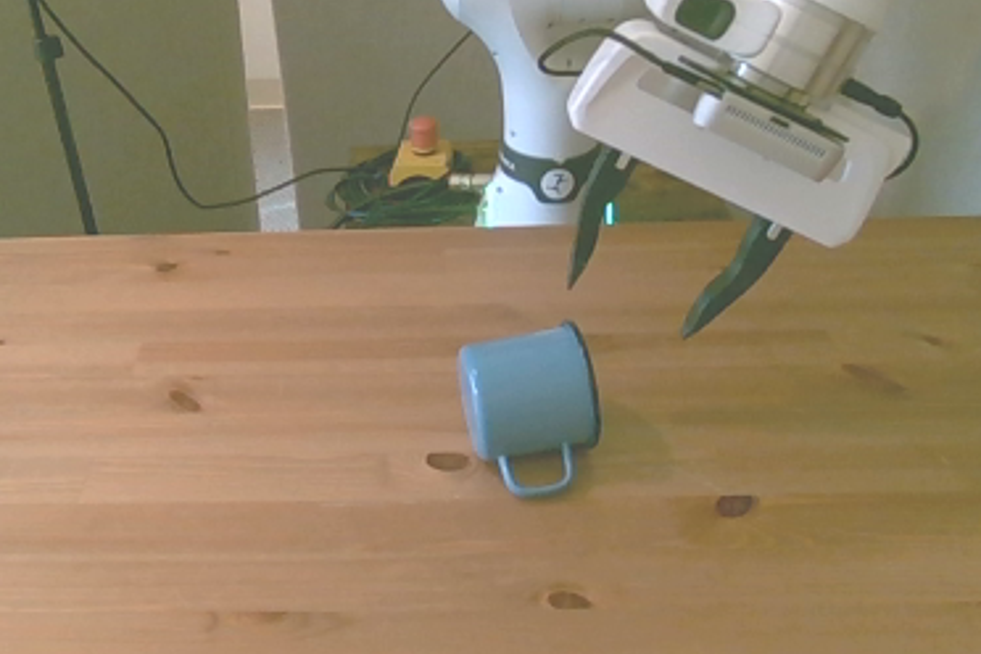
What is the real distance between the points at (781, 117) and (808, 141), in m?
0.030
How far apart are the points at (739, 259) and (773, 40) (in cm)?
14.7
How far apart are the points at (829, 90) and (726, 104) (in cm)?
5.7
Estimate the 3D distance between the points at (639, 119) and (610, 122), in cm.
1.7
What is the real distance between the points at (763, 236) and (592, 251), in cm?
10.7
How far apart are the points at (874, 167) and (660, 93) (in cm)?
13.7
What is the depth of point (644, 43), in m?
0.605
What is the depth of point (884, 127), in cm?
63.1
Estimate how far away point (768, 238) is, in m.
0.660
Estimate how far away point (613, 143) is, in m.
0.641
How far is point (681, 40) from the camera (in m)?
0.603
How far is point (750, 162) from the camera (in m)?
0.634
